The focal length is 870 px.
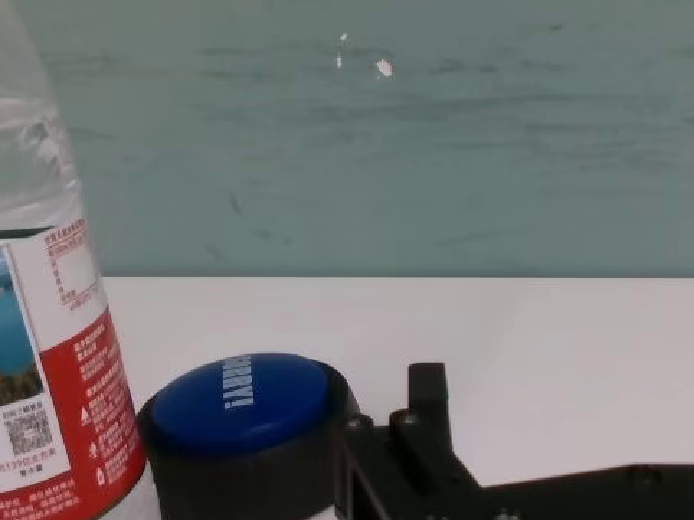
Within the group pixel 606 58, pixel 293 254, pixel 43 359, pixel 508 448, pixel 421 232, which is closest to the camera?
pixel 43 359

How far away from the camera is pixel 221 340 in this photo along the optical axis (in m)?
0.47

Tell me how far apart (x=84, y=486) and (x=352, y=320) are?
0.23 m

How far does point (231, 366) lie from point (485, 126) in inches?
8.53

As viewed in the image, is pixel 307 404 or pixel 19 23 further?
pixel 19 23

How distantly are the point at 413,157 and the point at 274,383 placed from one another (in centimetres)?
21.3

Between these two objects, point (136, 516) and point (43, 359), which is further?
point (136, 516)

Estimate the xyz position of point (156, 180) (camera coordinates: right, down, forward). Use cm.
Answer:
(-12.0, -5.0, 55.9)

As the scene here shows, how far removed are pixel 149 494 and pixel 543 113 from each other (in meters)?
0.29

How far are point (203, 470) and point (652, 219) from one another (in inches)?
11.33

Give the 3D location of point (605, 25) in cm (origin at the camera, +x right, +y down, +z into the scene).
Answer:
(13.2, -12.0, 43.9)

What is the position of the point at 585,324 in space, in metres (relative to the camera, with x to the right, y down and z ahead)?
(0.118, 0.032, 0.426)

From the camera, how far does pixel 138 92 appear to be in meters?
0.54

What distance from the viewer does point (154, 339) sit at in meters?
0.48

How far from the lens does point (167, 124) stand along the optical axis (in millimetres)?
542

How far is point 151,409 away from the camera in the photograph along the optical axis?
1.061 ft

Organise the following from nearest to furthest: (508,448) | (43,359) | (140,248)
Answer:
(43,359) → (508,448) → (140,248)

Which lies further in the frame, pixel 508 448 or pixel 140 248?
pixel 140 248

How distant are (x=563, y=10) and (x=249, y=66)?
7.15 inches

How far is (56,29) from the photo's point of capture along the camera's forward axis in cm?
54.5

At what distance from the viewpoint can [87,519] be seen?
0.25m

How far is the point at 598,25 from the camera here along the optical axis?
1.443ft

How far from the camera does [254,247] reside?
0.55 m
